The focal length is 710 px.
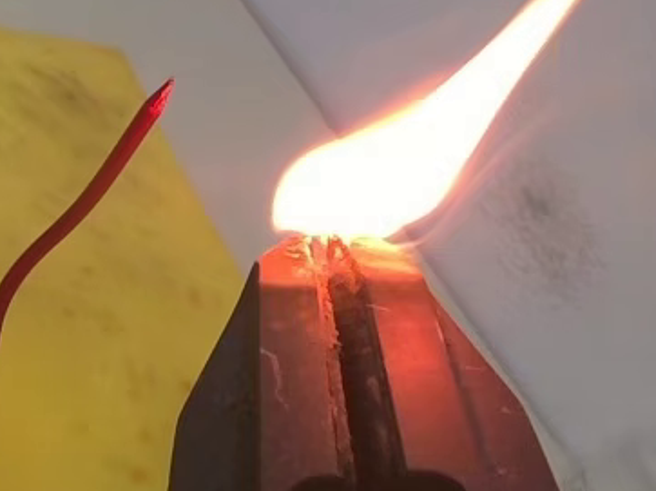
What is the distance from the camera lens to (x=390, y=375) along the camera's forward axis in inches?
2.70

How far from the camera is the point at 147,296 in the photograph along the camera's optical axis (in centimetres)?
36.2

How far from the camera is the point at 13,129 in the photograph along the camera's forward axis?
369 mm

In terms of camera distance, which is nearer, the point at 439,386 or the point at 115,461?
the point at 439,386

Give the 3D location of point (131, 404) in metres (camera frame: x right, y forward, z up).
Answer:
(-0.087, 0.313, -0.070)

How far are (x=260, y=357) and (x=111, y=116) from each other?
1.338 feet

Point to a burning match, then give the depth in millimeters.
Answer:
(319, 249), 90 millimeters

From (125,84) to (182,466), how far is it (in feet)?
1.49

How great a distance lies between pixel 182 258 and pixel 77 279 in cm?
7.8

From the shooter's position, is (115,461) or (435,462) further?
(115,461)

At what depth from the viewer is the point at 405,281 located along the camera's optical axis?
0.08m

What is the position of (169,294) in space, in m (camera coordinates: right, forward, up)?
(-0.085, 0.376, -0.026)

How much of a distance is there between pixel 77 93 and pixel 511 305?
0.40 m

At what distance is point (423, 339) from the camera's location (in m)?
0.07

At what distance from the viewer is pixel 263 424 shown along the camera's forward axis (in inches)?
2.44

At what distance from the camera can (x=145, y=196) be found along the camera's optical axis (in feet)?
1.36

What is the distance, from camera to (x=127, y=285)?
35.7cm

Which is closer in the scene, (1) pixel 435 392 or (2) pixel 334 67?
(1) pixel 435 392
